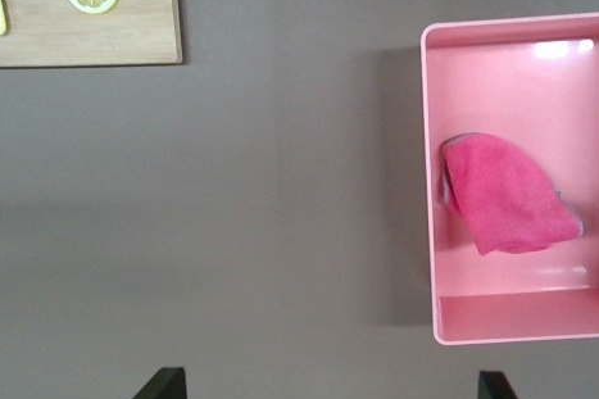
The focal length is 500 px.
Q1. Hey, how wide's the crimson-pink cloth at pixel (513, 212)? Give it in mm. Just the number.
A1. 101

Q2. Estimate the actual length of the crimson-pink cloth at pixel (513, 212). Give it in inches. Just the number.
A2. 5.9

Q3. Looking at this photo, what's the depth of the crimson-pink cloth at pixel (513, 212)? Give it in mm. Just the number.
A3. 523

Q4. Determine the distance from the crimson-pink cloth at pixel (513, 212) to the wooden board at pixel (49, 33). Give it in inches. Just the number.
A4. 21.3

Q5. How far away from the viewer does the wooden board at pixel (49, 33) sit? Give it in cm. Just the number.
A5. 54.1

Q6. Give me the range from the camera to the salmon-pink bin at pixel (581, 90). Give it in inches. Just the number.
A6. 21.9

